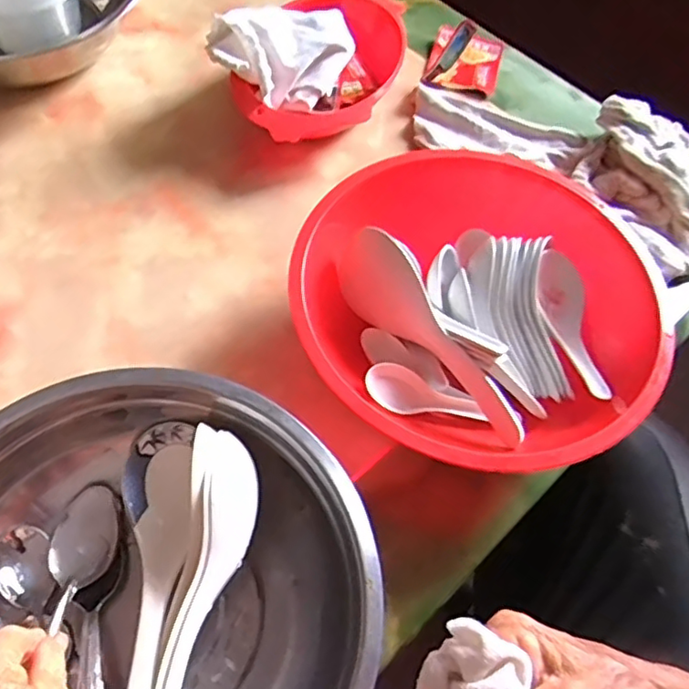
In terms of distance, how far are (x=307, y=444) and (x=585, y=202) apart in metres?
0.28

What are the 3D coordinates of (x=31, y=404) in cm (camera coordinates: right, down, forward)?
(-18.4, 3.6, 35.1)

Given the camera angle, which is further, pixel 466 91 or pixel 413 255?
pixel 466 91

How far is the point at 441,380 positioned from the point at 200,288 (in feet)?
0.65

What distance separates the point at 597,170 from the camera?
582mm

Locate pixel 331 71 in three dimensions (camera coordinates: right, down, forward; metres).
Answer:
(-0.012, -0.245, 0.573)

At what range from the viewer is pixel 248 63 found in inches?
20.54

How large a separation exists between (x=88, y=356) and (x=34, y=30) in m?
0.36

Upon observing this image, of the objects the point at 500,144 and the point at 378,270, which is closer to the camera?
the point at 378,270

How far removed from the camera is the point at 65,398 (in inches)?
14.10

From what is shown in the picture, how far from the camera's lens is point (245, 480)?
1.183 ft

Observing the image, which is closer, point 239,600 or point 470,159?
point 239,600

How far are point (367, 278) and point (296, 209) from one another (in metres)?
0.12

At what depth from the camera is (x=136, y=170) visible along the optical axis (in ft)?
1.79

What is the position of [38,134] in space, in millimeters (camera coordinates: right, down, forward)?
(-274, -187, 551)

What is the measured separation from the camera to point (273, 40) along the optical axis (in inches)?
21.71

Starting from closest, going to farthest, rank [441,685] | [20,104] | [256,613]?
1. [441,685]
2. [256,613]
3. [20,104]

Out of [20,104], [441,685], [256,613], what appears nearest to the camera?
[441,685]

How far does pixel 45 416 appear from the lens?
354mm

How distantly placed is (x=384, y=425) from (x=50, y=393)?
199 millimetres

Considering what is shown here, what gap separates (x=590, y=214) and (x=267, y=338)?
0.25 m

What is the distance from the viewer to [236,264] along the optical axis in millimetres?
496

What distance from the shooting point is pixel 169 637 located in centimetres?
32.2
